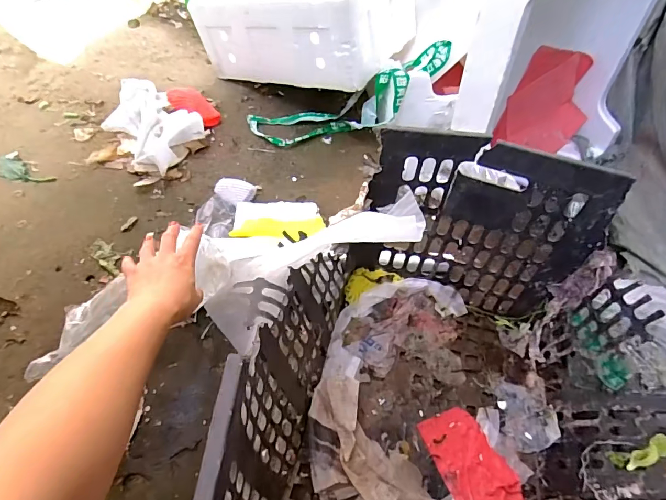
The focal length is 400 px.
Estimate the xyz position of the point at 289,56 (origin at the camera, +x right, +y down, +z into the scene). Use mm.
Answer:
(-122, -538, 1104)

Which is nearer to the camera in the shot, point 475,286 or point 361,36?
point 475,286

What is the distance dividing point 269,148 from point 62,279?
586mm

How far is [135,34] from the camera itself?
1.447m

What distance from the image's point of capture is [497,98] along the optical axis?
2.772 ft

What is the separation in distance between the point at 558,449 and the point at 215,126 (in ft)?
3.528

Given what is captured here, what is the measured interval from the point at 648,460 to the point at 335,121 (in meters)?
1.000

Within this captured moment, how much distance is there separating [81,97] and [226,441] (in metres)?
1.259

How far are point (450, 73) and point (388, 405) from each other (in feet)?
3.290

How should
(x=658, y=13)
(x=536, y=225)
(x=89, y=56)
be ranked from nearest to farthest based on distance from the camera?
(x=536, y=225) → (x=658, y=13) → (x=89, y=56)

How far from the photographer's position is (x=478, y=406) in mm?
681

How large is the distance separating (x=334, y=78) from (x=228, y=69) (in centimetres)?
40.7

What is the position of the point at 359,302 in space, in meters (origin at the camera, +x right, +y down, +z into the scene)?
(0.053, 0.104, 0.783)

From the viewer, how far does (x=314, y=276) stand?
0.640m

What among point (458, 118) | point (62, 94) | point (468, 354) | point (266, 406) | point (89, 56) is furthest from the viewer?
point (89, 56)

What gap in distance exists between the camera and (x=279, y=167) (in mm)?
1050

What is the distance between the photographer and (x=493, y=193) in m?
0.621

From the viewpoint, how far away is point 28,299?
757mm

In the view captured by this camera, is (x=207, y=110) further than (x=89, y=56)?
No

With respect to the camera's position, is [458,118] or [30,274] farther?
[458,118]

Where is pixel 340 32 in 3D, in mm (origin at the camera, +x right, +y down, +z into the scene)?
(18, -518, 945)

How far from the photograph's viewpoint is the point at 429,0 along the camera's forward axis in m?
1.222

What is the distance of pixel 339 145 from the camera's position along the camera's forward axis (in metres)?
1.117
